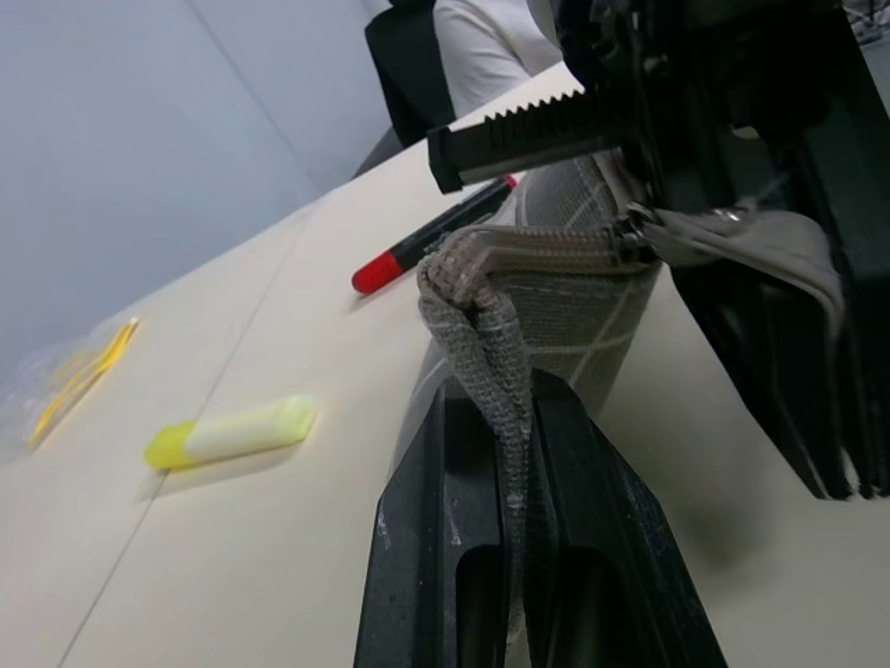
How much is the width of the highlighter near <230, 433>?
~24 mm.
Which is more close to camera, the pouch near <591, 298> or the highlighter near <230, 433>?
The pouch.
